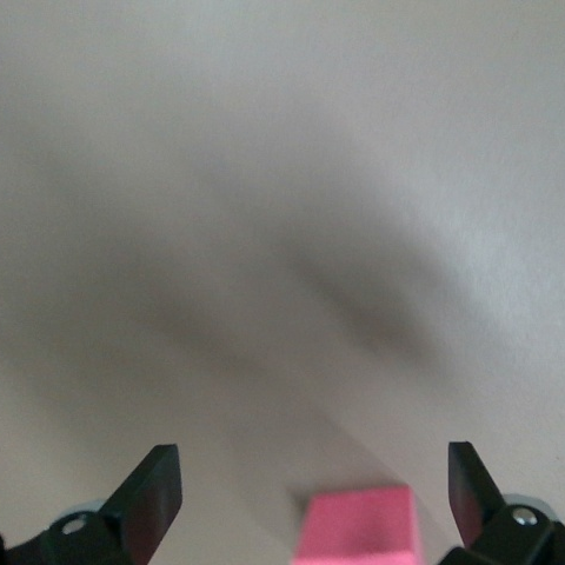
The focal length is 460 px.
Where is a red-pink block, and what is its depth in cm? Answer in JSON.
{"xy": [351, 526], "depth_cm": 24.2}
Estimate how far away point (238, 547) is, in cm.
28.9
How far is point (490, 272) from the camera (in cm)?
25.1
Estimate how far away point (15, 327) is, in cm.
29.6
